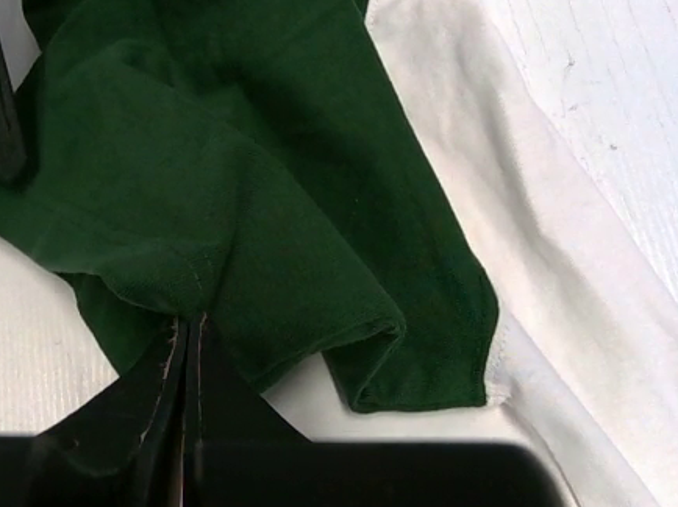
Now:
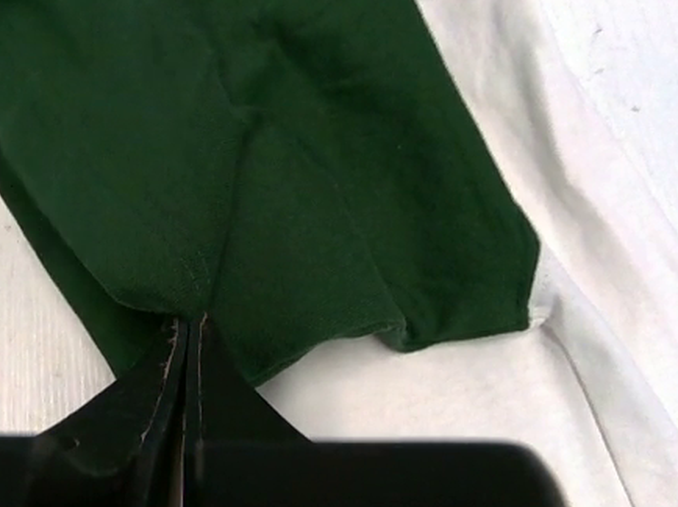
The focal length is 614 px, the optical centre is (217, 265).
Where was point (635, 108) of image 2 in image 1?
[612, 146]
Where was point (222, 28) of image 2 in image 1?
[166, 89]
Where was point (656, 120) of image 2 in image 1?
[636, 159]
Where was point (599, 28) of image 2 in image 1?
[571, 62]
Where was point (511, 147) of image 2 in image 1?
[480, 195]
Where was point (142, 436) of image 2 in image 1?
on the gripper
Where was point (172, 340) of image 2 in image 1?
on the gripper
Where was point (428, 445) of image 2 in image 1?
on the gripper
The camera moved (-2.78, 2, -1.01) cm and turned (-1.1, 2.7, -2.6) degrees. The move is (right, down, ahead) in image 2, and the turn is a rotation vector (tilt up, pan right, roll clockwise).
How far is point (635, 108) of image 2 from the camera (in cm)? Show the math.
In image 1: (612, 146)
Lens distortion: small
With the camera's turn undone = (612, 146) rotated by (1.1, -2.7, 2.6) degrees = (579, 154)
Parallax in x = 579 − 635 = -56 px
Pixels from centre = 579 − 217 = 362 px
Depth = (focal length × move right − pixels from centre × move ahead) / parallax = (614 × (-2.78) − 362 × (-1.01)) / (-56) = (-1706.92 − (-365.62)) / (-56) = -1341.3 / (-56) = 24.0 cm
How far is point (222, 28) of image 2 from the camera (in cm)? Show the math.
In image 1: (166, 89)
Lens distortion: small
With the camera's turn undone = (166, 89) rotated by (1.1, -2.7, 2.6) degrees = (145, 72)
Parallax in x = 145 − 222 = -77 px
Pixels from centre = 145 − 217 = -72 px
Depth = (focal length × move right − pixels from centre × move ahead) / parallax = (614 × (-2.78) − (-72) × (-1.01)) / (-77) = (-1706.92 − 72.72) / (-77) = -1779.64 / (-77) = 23.1 cm
